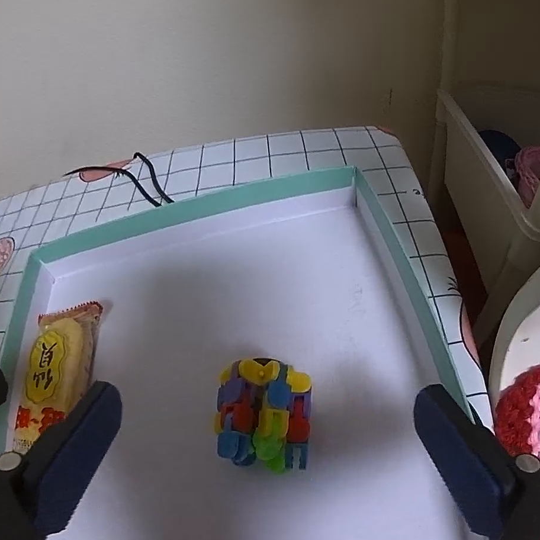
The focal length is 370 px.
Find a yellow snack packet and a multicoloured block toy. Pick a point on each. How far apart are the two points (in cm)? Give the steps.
Yellow snack packet: pixel (62, 352), depth ≈ 16.8 cm
Multicoloured block toy: pixel (263, 419), depth ≈ 12.5 cm
Gap across the image ≈ 10.7 cm
Depth gap = 16.8 − 12.5 = 4.3 cm
Straight-line distance = √(gap across the image² + depth gap²) = √(10.7² + 4.3²) = 11.5 cm
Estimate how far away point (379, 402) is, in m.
0.155
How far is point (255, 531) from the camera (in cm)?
12.9
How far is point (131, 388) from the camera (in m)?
0.179
